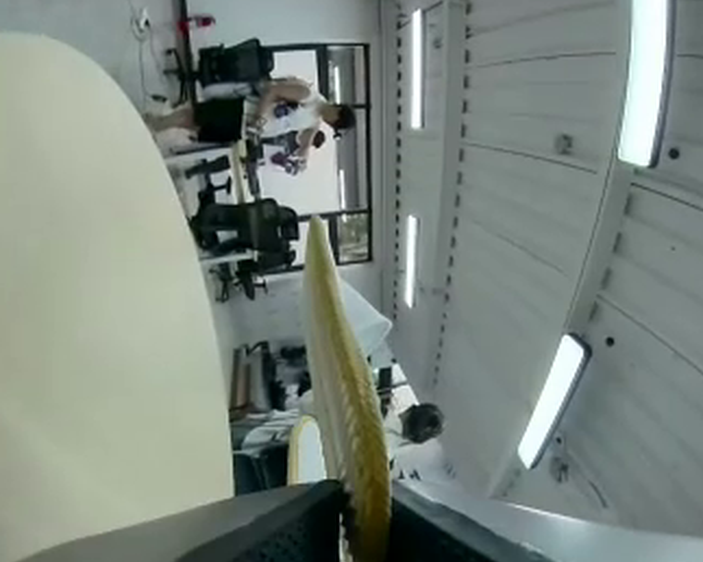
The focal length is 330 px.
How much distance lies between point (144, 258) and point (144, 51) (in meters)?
3.31

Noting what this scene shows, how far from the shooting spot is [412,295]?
4469mm

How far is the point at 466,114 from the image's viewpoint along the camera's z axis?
10.587 feet

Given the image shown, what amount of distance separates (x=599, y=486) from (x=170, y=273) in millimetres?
3039

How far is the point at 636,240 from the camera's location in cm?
162.2

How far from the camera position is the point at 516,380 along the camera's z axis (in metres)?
2.93

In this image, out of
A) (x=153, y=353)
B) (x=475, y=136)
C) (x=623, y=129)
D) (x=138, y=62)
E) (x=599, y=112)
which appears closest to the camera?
(x=153, y=353)

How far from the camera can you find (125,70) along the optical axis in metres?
2.15

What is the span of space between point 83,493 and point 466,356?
410.4cm

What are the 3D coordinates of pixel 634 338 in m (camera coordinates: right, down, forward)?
(1.786, 0.314, 1.671)

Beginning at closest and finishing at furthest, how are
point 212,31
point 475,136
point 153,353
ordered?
point 153,353 < point 475,136 < point 212,31

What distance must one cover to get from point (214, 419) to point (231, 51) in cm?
420.0

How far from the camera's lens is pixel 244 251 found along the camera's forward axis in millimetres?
2962

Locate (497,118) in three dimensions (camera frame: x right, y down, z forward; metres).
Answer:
(1.318, -1.518, 2.781)

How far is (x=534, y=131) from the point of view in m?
2.37

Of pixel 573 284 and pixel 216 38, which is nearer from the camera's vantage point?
pixel 573 284

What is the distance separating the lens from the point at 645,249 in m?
1.57

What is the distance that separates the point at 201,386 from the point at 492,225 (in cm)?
306.5

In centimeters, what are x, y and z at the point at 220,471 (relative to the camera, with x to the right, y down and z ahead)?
(-34.7, 49.2, 74.1)

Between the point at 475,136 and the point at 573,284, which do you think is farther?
the point at 475,136

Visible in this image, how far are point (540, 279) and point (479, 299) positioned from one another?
3.297ft

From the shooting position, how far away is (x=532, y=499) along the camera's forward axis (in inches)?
105.48

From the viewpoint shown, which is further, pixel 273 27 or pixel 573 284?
pixel 273 27
